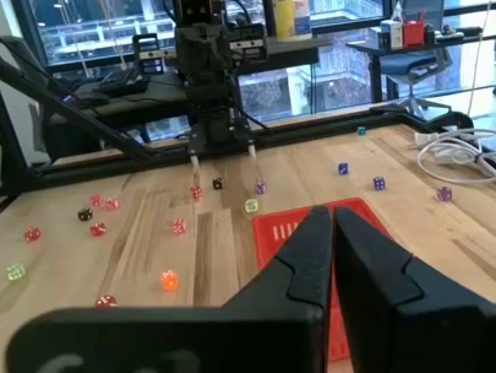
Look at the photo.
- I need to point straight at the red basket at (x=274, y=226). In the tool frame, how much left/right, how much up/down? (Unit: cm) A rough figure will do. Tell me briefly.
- Move the gripper 3cm to the left and 15cm down.
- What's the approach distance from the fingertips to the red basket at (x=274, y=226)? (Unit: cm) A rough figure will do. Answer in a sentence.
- The gripper's remaining advance to be level with the red basket at (x=274, y=226) is 24cm.
